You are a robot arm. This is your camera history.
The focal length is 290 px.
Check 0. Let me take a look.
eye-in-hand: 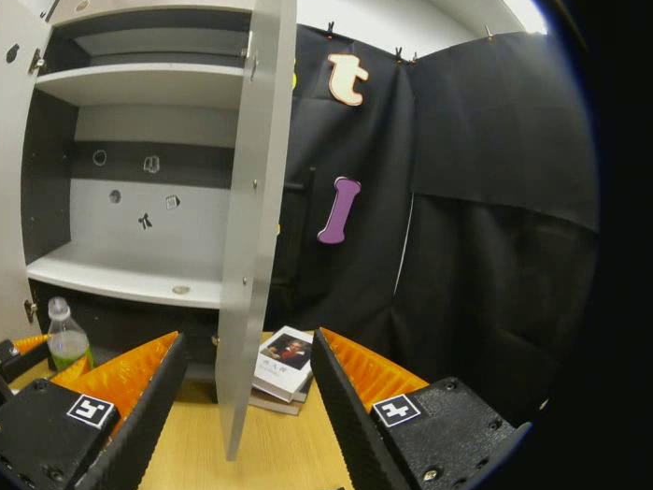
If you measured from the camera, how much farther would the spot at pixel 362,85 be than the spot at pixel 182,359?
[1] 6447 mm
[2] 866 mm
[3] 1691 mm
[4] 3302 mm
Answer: 2
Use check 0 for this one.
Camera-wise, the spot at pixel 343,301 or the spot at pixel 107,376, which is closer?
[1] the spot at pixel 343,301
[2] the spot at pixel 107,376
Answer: 2
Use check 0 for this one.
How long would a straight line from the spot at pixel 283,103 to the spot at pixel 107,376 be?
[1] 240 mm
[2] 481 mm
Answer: 1
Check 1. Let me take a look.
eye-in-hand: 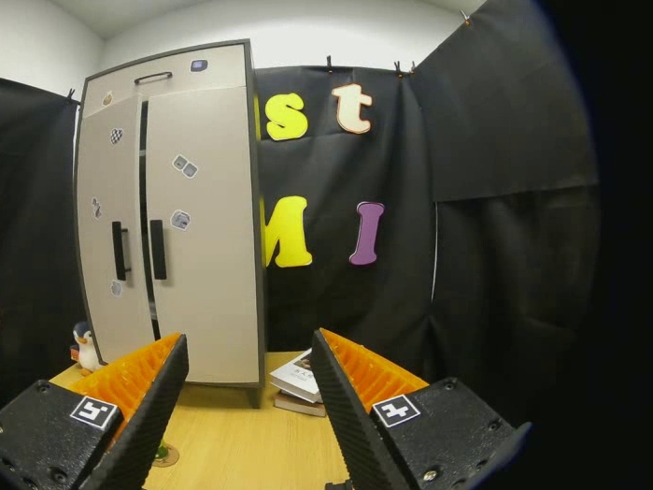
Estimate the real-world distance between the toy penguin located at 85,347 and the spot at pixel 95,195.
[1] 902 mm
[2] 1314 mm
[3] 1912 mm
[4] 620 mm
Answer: 4
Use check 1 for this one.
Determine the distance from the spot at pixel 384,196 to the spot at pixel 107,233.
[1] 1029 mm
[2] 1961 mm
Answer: 1
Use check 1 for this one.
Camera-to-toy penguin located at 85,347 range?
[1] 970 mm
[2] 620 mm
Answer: 2
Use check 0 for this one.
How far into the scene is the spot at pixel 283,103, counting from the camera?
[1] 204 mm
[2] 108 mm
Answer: 1
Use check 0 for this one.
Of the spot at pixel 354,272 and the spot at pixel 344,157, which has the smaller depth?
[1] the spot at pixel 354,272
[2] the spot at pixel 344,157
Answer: 2
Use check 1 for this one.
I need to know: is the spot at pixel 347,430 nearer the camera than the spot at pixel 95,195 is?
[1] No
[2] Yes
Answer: 2
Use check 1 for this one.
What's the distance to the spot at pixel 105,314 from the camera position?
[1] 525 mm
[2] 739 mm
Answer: 1
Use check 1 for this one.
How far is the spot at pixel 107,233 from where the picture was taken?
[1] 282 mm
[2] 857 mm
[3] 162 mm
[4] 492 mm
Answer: 4
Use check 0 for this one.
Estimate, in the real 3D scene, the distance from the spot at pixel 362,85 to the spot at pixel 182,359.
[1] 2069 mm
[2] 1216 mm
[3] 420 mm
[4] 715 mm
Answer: 2
